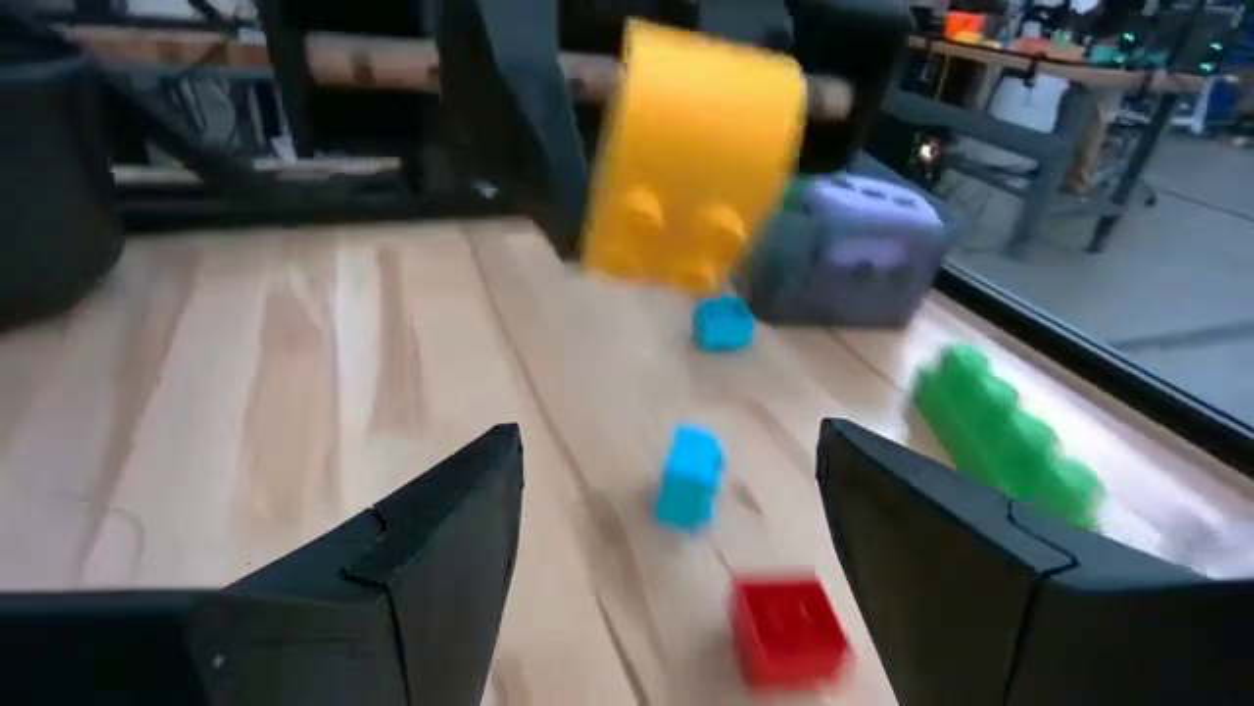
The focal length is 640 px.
Edge to edge, the smaller blue brick at column 720, row 316 spans 1.5 inches.
Looking at the green brick at column 1000, row 442 and the smaller blue brick at column 720, row 316, what sits nearer the lens is the green brick.
